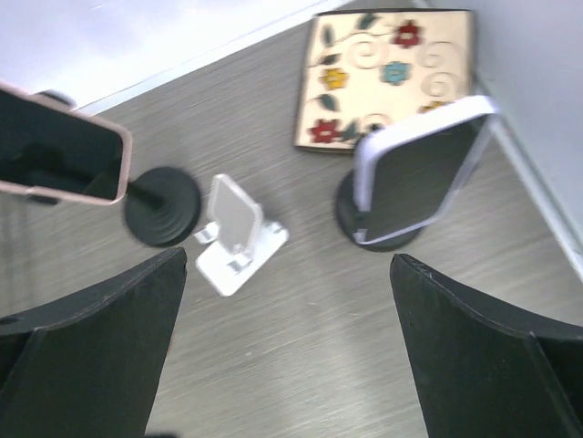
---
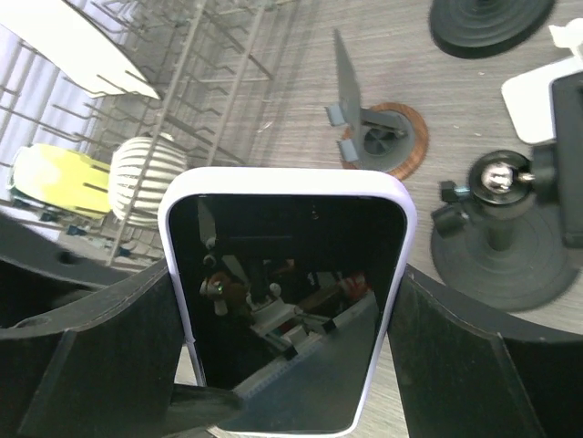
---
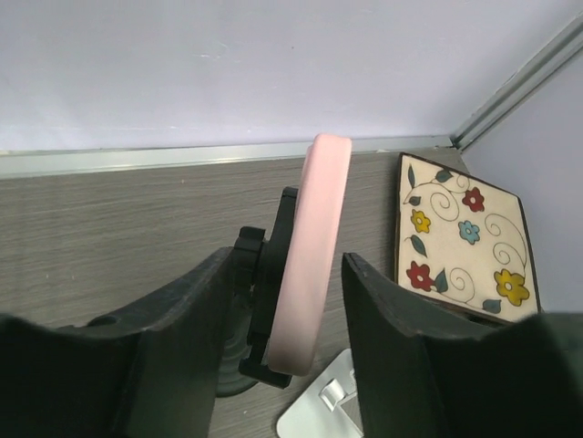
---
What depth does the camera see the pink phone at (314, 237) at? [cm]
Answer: Its depth is about 9.3 centimetres.
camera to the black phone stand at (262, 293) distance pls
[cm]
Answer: Close to 14.2 centimetres.
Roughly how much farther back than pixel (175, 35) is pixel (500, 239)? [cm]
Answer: 18.6 centimetres behind.
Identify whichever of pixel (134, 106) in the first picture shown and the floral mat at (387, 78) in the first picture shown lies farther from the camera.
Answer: It would be pixel (134, 106) in the first picture shown.
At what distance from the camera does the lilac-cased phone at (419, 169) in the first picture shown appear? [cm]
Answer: Estimated at 21.3 centimetres.
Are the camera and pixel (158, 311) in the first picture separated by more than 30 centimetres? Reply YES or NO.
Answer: NO.
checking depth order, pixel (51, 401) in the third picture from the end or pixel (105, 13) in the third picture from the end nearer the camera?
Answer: Should be pixel (51, 401) in the third picture from the end.
